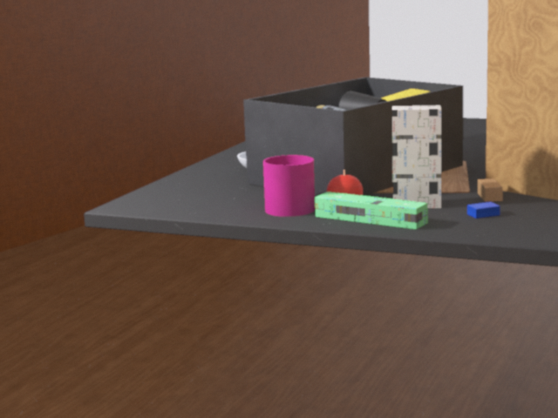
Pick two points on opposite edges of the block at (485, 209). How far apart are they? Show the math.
Actual span ≈ 5.4 cm
Edge pixels: (467, 212), (498, 208)
Span in the image = √((498 - 467)² + (212 - 208)²) = 31 px
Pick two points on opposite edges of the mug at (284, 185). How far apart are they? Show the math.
Actual span ≈ 8.9 cm
Edge pixels: (264, 186), (314, 184)
Span in the image = √((314 - 264)² + (186 - 184)²) = 50 px
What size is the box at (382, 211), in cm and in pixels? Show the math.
Actual span ≈ 20.2 cm
Edge pixels: (316, 204), (427, 216)
Span in the image = √((427 - 316)² + (216 - 204)²) = 112 px
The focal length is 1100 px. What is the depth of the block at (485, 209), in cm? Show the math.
Depth = focal length × actual span / span in the image = 1100 × 5.4 / 31 = 191.6 cm
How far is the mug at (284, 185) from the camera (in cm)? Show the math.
Depth = focal length × actual span / span in the image = 1100 × 8.9 / 50 = 195.8 cm
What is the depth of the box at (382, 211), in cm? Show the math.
Depth = focal length × actual span / span in the image = 1100 × 20.2 / 112 = 198.4 cm
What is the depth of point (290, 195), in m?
1.953
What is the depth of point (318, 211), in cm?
194.7
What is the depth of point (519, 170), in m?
2.055
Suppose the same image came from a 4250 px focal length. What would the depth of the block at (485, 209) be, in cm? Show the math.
Depth = focal length × actual span / span in the image = 4250 × 5.4 / 31 = 740.3 cm
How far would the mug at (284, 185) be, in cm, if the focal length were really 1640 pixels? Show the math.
Depth = focal length × actual span / span in the image = 1640 × 8.9 / 50 = 291.9 cm
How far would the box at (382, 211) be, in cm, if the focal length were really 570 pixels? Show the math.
Depth = focal length × actual span / span in the image = 570 × 20.2 / 112 = 102.8 cm
